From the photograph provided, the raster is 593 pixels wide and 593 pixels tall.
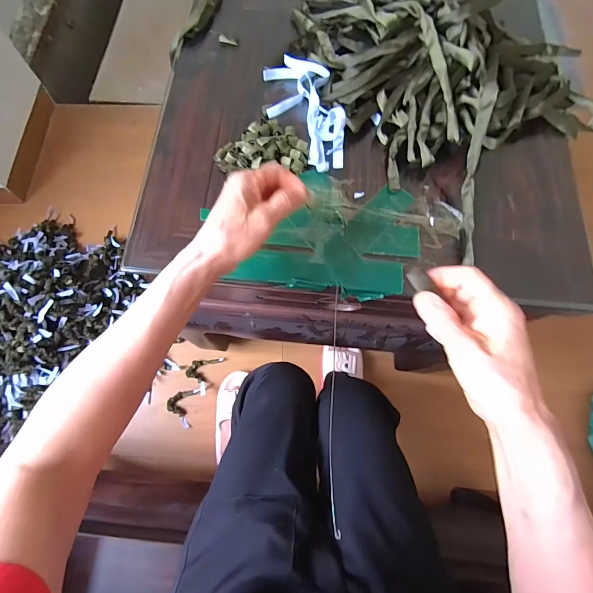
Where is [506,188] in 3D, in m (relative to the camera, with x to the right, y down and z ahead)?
(0.267, -0.141, 0.457)

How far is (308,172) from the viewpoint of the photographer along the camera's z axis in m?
0.450

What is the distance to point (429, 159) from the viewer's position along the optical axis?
438 millimetres

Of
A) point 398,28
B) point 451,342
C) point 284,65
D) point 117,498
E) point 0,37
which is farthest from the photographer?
point 0,37

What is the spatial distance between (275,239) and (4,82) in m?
1.125

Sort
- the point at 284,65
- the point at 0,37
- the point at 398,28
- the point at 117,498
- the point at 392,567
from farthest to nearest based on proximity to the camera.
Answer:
the point at 0,37, the point at 117,498, the point at 284,65, the point at 398,28, the point at 392,567

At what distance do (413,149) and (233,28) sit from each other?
35.4 centimetres

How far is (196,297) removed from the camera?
29.5 centimetres

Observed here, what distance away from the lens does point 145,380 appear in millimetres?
298

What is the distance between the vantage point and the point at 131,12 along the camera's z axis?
48.92 inches

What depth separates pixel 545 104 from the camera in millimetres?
456

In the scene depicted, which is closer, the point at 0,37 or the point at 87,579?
the point at 87,579

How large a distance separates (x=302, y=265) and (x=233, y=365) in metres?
0.615

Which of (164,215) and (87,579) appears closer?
(164,215)

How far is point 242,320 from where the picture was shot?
0.598 meters

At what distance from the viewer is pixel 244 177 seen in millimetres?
296

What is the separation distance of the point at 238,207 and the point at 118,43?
1.477 m

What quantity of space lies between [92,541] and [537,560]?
534 millimetres

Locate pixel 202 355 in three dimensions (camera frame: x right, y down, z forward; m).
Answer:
(-0.264, 0.163, 0.940)

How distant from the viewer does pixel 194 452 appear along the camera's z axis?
0.909 metres

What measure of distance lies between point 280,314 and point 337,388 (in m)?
0.145

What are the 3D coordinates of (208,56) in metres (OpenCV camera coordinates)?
(-0.136, -0.366, 0.495)

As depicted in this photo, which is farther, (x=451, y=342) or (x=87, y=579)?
(x=87, y=579)
